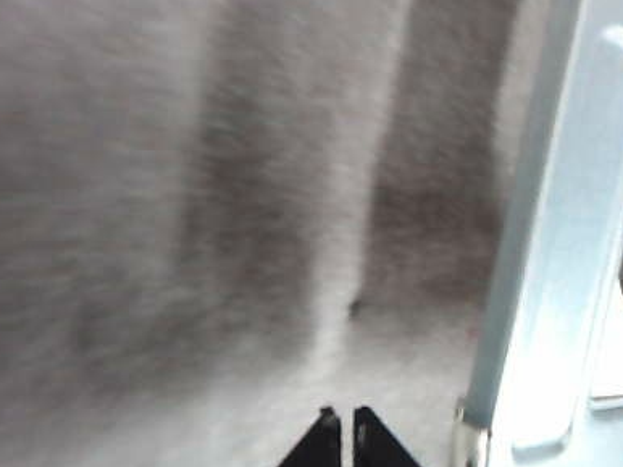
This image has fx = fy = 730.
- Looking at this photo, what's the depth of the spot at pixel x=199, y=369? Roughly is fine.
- 13 cm
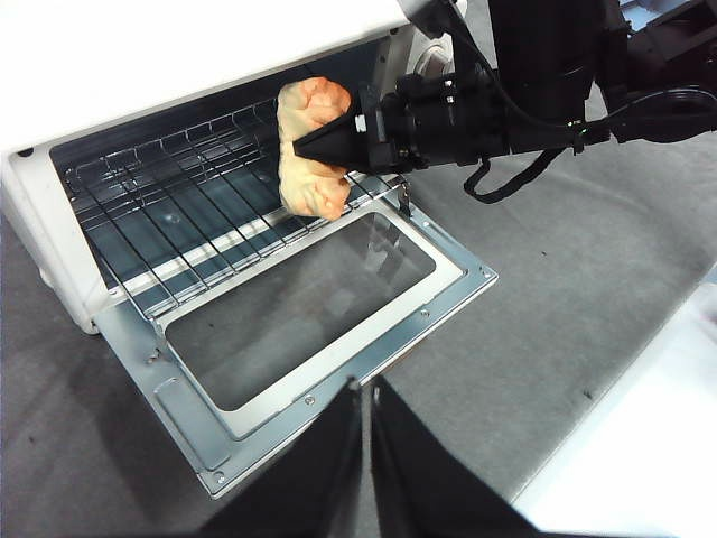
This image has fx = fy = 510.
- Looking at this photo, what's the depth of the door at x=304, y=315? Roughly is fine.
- 45 cm
